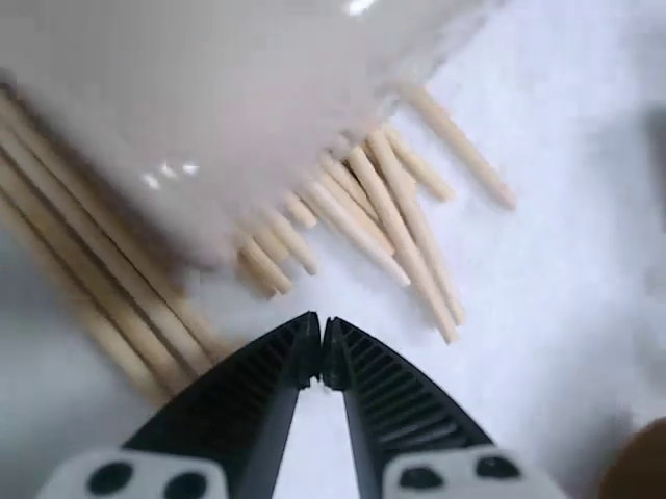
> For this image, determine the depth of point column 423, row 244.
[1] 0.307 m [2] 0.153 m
[2] 0.153 m
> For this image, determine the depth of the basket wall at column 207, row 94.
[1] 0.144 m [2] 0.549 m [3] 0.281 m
[1] 0.144 m
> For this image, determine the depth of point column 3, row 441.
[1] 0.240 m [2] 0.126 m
[2] 0.126 m
